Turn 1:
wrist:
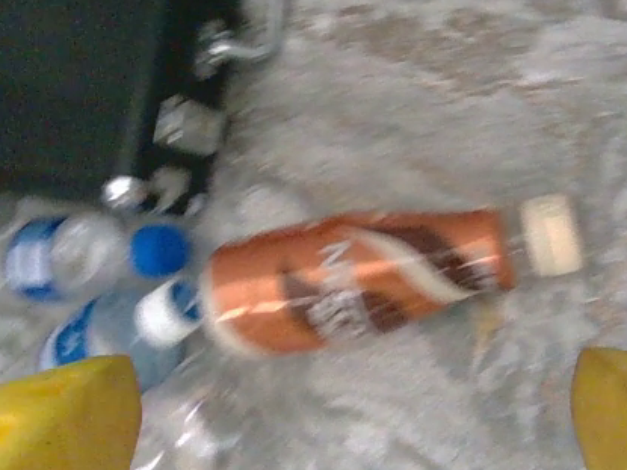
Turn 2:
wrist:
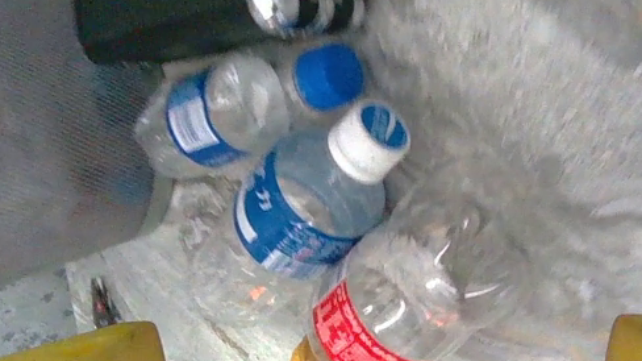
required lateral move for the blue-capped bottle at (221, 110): Left.
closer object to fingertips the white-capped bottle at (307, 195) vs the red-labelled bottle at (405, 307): The red-labelled bottle.
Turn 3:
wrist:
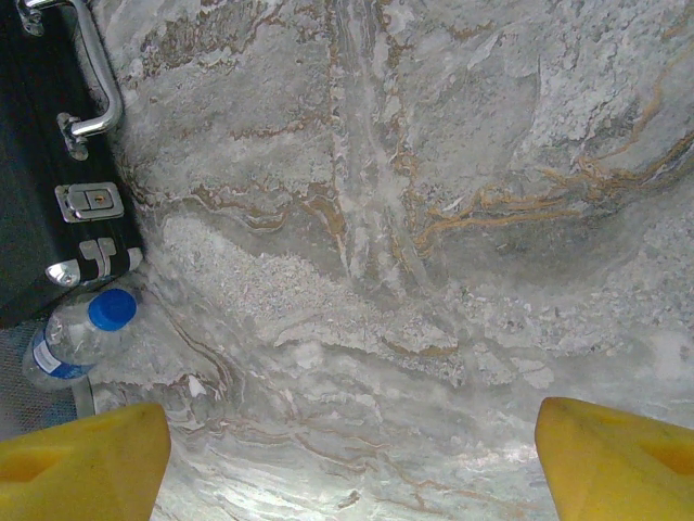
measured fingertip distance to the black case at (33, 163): 30.1 cm.
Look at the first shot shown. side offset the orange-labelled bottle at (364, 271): Right 0.6 cm.
